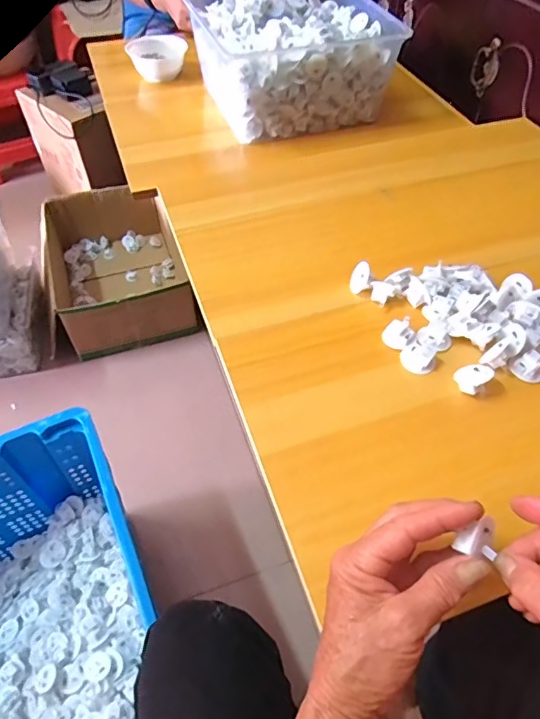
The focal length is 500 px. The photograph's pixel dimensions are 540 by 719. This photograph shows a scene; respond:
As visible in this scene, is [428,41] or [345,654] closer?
[345,654]

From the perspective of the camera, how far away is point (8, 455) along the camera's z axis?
0.697 metres

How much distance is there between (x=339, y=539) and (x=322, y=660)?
3.97 inches

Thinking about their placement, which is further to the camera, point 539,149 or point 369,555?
point 539,149

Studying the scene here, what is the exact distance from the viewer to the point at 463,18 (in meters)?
0.966

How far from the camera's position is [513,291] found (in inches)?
20.13

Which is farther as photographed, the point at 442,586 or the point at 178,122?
the point at 178,122

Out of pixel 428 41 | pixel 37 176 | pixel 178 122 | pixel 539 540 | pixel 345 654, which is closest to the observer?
pixel 345 654

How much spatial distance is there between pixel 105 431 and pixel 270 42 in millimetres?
782

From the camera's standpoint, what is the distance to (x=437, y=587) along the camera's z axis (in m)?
0.293

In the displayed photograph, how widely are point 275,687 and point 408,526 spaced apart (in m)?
0.240

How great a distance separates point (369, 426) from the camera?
0.436 m

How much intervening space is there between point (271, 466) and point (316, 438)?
0.045 metres

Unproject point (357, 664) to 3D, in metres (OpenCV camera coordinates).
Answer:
(0.048, 0.169, 0.274)

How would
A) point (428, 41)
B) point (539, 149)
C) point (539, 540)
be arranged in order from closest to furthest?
1. point (539, 540)
2. point (539, 149)
3. point (428, 41)

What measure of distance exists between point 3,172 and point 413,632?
183.2 cm

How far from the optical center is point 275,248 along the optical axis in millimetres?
597

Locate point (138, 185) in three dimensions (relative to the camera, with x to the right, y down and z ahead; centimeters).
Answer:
(-19.4, -25.6, 74.1)

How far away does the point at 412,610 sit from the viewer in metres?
0.282

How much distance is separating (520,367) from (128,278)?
43.07 inches

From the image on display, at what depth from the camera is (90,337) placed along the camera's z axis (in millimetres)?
1105

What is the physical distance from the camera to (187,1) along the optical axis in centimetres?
84.9

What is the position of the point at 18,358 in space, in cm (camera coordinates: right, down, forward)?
(-55.5, -0.2, 111.2)
